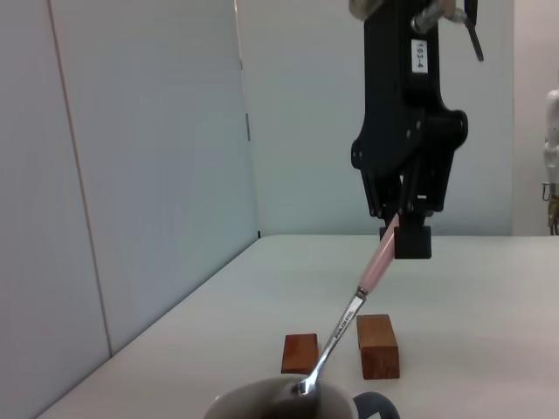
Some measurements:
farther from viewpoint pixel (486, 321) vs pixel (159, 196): Pixel (159, 196)
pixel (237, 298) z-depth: 63 cm
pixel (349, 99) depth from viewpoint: 80 cm
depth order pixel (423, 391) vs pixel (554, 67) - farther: Pixel (554, 67)
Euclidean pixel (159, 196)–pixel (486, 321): 37 cm
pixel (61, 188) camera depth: 46 cm
